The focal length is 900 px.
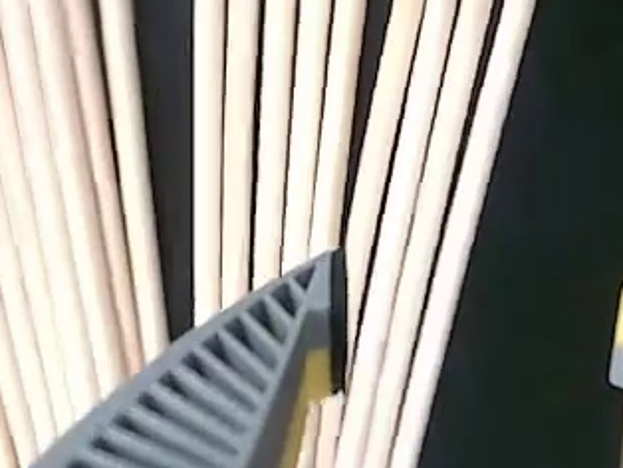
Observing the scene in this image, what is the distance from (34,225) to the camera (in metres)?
0.188

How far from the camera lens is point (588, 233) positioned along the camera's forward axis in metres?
0.169

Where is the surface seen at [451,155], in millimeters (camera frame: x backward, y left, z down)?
(-166, -26, -14)

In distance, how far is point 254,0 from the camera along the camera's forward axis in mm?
161

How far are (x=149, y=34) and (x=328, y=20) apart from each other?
0.113ft

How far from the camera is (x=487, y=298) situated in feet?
0.587

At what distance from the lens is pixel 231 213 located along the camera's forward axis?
0.179m

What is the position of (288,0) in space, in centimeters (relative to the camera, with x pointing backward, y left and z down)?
(-15.9, 0.4, -4.2)

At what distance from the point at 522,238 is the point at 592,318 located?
2.2cm

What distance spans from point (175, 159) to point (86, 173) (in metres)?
0.018

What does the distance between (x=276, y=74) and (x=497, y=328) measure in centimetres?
6.7

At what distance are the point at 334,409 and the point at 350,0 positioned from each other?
87mm

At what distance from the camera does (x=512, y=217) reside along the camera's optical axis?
171 mm

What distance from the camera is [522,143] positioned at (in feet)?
0.540

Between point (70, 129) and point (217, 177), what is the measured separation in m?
0.029

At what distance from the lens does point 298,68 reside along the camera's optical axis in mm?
164

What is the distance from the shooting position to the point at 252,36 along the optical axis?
0.538 feet

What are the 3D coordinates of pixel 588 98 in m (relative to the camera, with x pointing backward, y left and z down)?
(-0.159, -0.050, -0.024)
